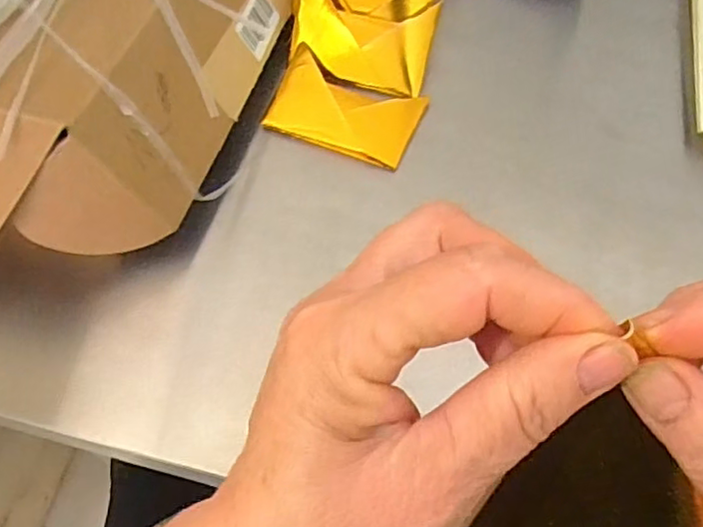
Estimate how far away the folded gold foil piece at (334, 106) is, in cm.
43.9
